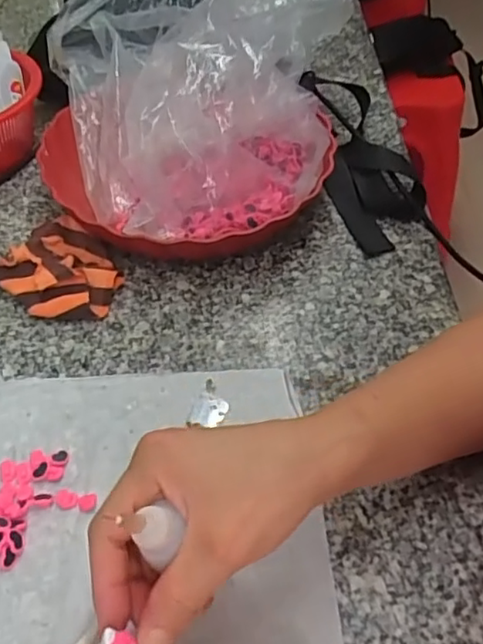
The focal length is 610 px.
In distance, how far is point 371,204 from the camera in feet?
1.709

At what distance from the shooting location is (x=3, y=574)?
338 mm

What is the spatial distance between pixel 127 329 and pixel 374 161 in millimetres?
260

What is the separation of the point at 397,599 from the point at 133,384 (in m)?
0.197

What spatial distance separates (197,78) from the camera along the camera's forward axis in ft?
1.369

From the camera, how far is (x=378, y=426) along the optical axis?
0.298m

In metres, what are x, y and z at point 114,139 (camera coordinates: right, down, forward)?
(-0.114, -0.164, 0.526)

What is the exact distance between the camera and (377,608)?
33.1 cm

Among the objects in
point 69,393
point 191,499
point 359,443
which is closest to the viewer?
point 191,499

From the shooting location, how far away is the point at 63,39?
1.775ft

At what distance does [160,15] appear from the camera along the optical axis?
1.737ft

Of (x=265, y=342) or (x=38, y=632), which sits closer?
(x=38, y=632)

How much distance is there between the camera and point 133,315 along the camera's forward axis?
0.447 metres

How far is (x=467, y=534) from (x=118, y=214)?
325mm

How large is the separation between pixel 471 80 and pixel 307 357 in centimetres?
101.5

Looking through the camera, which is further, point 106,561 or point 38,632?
point 38,632

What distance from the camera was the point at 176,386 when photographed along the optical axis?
0.409 metres

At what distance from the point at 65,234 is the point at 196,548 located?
31.4cm

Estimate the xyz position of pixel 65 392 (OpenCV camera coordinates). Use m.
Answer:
(-0.118, 0.046, 0.405)

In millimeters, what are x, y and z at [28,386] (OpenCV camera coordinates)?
(-142, 42, 406)

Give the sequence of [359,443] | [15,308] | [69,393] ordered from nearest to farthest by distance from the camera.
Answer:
[359,443] < [69,393] < [15,308]

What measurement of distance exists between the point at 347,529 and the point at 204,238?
0.731ft

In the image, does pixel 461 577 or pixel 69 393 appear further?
pixel 69 393
